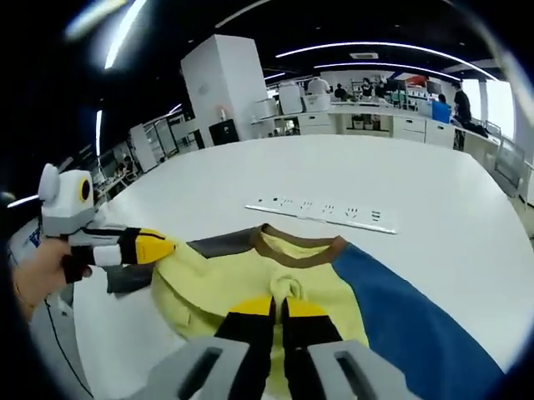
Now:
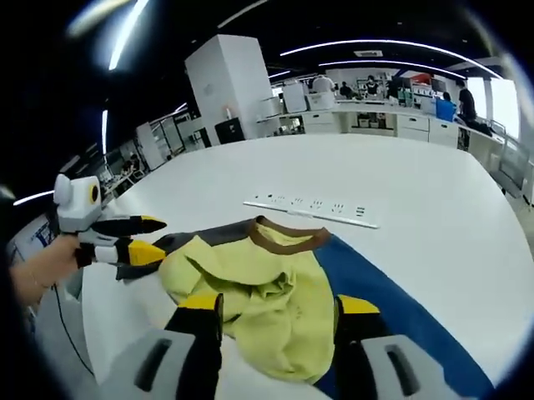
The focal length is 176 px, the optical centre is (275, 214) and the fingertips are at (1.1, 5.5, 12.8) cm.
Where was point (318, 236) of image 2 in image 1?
[334, 245]
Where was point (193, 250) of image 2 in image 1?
[189, 263]
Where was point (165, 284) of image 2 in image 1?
[159, 301]
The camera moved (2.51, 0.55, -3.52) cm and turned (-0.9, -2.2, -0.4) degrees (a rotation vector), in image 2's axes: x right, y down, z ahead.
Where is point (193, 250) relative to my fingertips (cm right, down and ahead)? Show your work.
In image 1: (189, 263)
Lens distortion: too large to triangulate
Depth ≈ 24.7 cm
Right of the camera ≈ -12.5 cm
Down from the camera ≈ 5.5 cm
Offset = (right, down, depth) − fingertips = (-12.5, 5.5, 24.7) − (1.1, 5.5, 12.8) = (-13.6, 0.0, 11.9) cm
Between the fingers? no
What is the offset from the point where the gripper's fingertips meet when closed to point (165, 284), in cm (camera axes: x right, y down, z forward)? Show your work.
In image 1: (159, 301)
Lens distortion: too large to triangulate
Depth ≈ 22.1 cm
Right of the camera ≈ -17.2 cm
Down from the camera ≈ 11.0 cm
Offset = (right, down, depth) − fingertips = (-17.2, 11.0, 22.1) − (1.1, 5.5, 12.8) = (-18.3, 5.5, 9.3) cm
Between the fingers? no
